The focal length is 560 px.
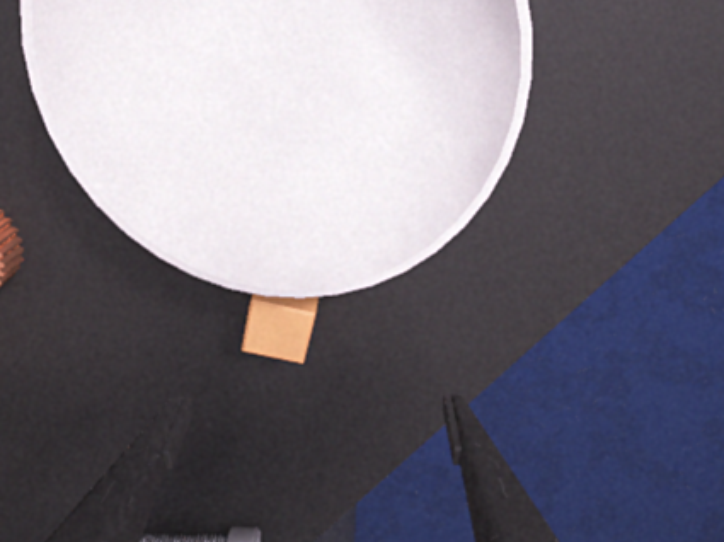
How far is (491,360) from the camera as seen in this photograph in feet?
0.911

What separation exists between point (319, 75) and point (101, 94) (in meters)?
0.077

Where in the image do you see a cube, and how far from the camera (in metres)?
(280, 326), 0.237 metres

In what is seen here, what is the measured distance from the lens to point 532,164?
0.750ft

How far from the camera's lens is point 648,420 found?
3.911 ft

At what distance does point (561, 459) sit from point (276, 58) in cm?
125.7

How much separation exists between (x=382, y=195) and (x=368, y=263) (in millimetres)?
29

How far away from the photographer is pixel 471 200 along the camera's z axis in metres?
0.190

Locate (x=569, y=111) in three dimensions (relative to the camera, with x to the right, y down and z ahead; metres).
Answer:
(0.083, -0.063, 0.218)

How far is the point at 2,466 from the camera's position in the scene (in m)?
0.321

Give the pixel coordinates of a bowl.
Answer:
(281, 92)

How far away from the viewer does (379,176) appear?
0.221m

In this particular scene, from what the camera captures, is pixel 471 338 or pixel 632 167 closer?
pixel 632 167

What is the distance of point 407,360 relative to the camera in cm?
27.9

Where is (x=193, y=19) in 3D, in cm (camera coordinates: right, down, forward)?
(-6.1, -9.1, 20.1)

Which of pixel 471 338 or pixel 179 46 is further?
pixel 471 338

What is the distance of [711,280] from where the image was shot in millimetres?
1024

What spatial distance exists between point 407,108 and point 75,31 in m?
0.116

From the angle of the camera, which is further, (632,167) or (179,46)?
(632,167)
